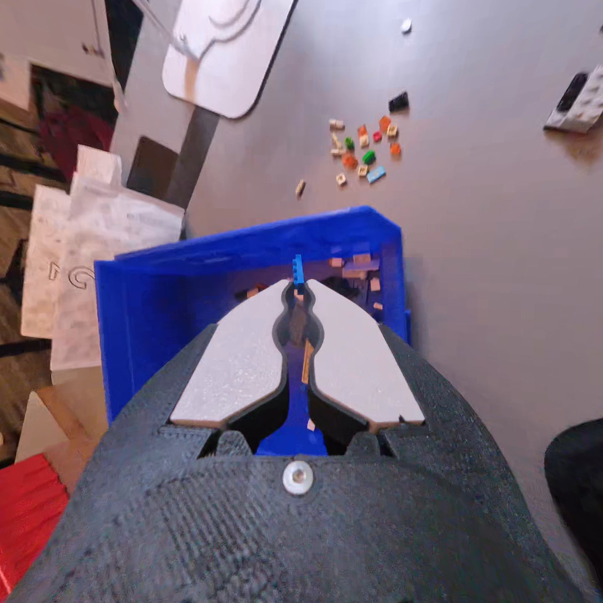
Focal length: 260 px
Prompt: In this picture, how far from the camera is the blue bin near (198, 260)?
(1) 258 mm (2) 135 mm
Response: 1

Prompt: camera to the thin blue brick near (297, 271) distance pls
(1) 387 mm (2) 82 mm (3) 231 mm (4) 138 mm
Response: 4

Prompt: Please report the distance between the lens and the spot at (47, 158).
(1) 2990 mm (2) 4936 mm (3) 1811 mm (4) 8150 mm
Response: 3

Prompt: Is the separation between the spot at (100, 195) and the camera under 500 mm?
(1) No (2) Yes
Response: 2

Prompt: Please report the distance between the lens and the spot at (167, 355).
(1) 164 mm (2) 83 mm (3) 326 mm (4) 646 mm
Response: 3

